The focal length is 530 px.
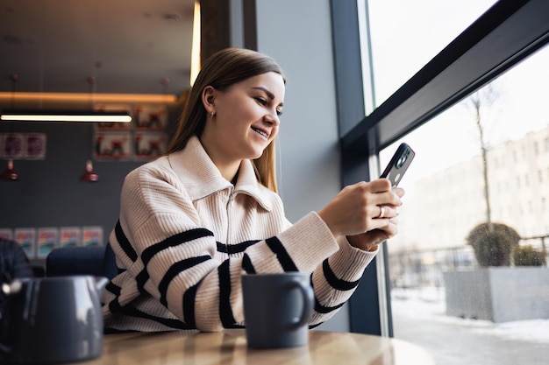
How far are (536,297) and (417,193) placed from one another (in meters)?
0.67

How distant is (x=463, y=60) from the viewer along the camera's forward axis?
4.11 feet

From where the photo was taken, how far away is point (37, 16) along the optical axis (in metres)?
4.99

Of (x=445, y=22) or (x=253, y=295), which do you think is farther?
(x=445, y=22)

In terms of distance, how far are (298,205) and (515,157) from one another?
0.96 m

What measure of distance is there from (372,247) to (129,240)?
50 cm

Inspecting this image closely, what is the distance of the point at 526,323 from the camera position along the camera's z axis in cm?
122

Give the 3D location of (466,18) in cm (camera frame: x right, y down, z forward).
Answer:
(54, -47, 150)

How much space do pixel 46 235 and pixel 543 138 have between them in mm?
6513

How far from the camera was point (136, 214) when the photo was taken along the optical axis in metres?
1.04

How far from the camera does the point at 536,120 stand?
4.06 ft

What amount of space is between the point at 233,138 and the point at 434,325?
3.00 feet

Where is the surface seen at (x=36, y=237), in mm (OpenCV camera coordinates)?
(-2979, 691, 6629)

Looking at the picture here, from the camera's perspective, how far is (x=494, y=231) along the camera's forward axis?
4.53ft

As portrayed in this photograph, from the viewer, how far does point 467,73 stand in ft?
4.34

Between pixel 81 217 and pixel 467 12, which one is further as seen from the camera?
pixel 81 217

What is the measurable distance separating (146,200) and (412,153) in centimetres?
51

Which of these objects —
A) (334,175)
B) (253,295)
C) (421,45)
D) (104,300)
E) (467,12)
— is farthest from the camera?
(334,175)

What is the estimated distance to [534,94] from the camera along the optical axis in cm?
124

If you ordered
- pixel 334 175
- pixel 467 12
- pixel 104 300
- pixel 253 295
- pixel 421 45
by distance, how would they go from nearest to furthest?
1. pixel 253 295
2. pixel 104 300
3. pixel 467 12
4. pixel 421 45
5. pixel 334 175

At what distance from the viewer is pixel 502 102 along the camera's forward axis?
1357mm

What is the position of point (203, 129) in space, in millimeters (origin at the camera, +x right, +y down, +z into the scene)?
(-185, -136, 1373)

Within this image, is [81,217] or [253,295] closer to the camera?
[253,295]
